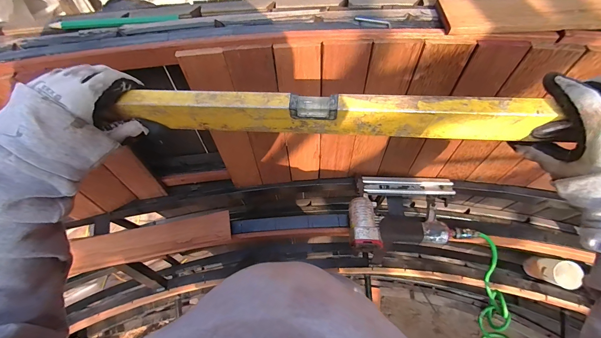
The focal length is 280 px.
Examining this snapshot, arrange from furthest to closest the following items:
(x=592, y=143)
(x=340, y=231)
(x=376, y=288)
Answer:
(x=376, y=288), (x=340, y=231), (x=592, y=143)

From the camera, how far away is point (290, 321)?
265 millimetres

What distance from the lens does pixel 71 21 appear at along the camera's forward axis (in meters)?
0.390

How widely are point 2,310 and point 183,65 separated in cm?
32.8

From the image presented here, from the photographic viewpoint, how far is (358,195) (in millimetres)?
587

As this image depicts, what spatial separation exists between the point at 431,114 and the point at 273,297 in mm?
254

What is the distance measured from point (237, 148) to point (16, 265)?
335 millimetres

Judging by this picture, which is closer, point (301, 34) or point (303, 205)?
point (301, 34)

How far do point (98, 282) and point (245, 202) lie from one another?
1.007 metres

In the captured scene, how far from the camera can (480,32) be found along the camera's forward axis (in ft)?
1.191

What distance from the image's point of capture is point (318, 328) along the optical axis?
0.840 feet

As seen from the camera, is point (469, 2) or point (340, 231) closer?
point (469, 2)

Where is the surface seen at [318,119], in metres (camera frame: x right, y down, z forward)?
(0.019, -0.053, 0.297)

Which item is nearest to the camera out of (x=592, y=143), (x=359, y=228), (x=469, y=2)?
(x=592, y=143)

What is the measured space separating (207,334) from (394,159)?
1.550 feet

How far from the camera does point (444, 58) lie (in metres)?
0.384

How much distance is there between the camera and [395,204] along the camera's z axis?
62.8cm

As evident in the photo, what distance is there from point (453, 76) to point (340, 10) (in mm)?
191

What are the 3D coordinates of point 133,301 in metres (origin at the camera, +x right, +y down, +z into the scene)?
(-0.464, 0.368, 0.773)

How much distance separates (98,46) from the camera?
389 millimetres

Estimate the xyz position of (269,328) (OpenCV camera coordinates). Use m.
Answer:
(-0.028, 0.145, 0.253)

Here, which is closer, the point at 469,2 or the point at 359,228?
the point at 469,2

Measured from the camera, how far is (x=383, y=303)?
1.243 metres
